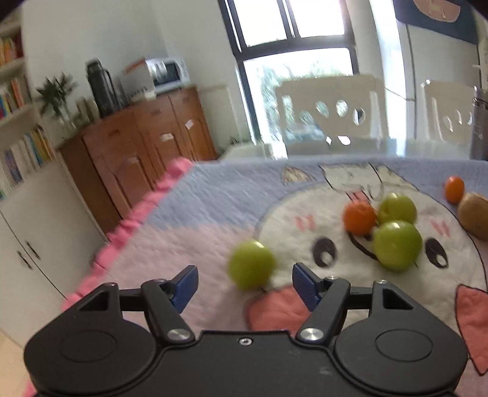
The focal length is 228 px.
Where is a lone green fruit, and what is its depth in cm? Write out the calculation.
Location: (252, 264)
Opposite edges: (240, 289), (262, 243)
Apparent size = sqrt((262 - 240)**2 + (289 - 243)**2) = 51 px
Real size ~ 4.9 cm
Depth = focal length * real size / apparent size = 228 * 4.9 / 51 = 21.9 cm
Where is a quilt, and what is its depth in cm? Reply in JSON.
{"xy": [195, 220], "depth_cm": 32.6}
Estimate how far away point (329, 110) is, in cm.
64.6
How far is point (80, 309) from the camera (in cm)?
6.5
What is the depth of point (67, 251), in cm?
108.3
